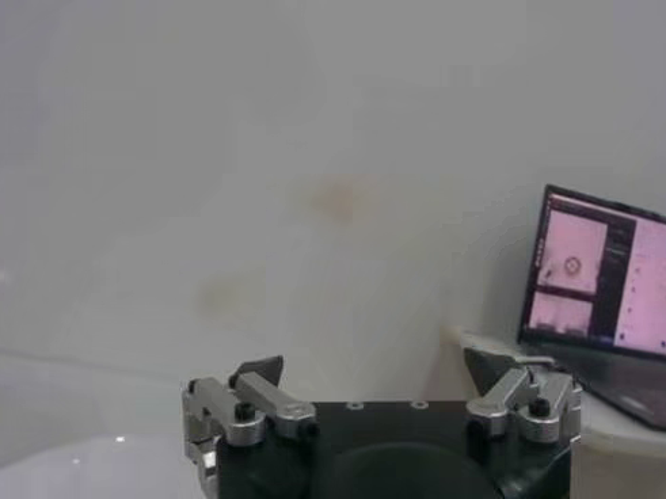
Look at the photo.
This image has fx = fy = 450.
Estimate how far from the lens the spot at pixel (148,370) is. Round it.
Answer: 68 centimeters.
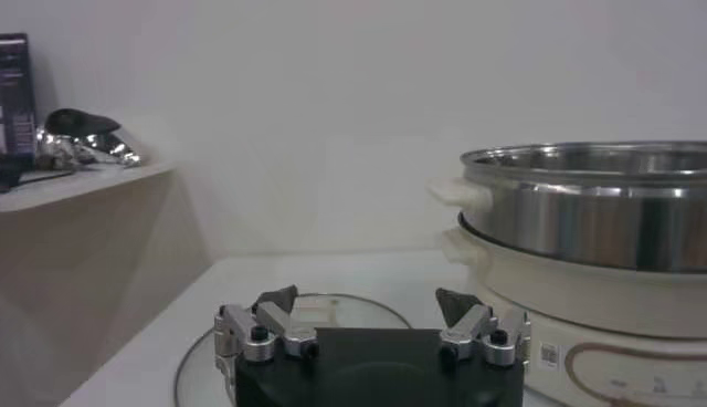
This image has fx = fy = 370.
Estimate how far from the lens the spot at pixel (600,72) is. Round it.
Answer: 65 centimeters.
